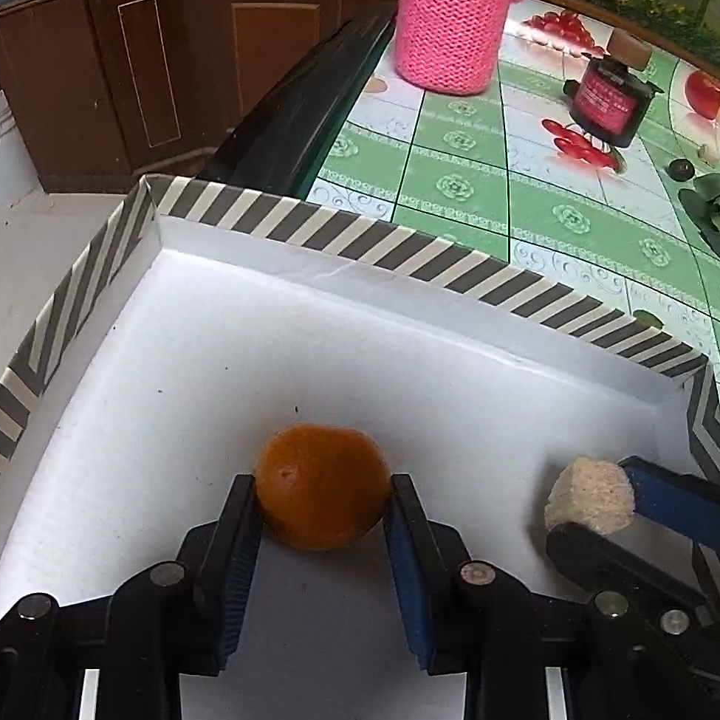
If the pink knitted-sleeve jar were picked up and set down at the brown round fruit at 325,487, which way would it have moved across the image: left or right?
Left.
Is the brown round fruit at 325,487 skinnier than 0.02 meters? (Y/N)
N.
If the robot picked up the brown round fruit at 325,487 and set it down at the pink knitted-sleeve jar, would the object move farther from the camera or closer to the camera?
Farther.
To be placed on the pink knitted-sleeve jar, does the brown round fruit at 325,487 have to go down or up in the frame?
Up.
